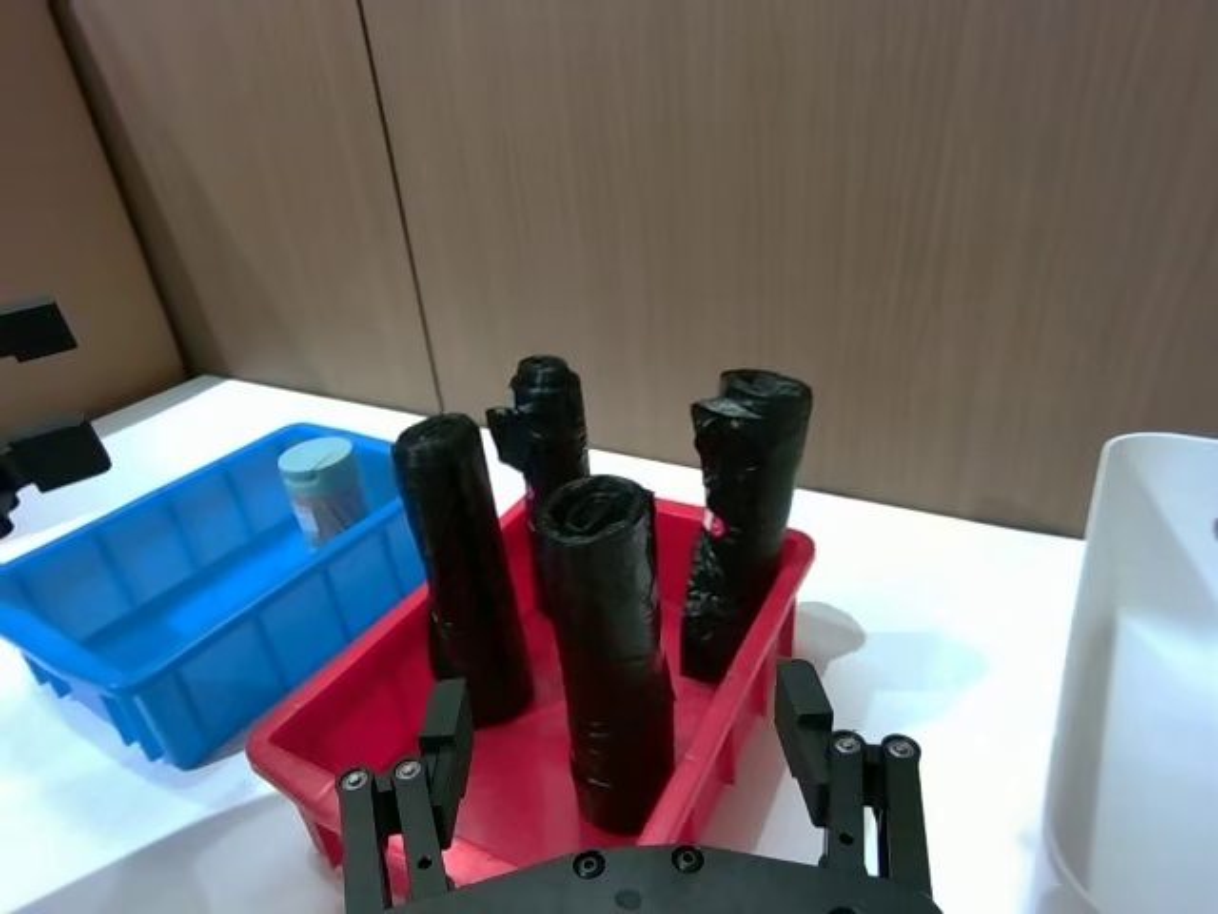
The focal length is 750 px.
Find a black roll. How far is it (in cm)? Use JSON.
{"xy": [476, 638], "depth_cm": 36.7}
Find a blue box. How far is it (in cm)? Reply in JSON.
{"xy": [183, 610], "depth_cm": 50.1}
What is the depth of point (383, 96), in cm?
61.6
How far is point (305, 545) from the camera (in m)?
0.566
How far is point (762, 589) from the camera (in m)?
0.387
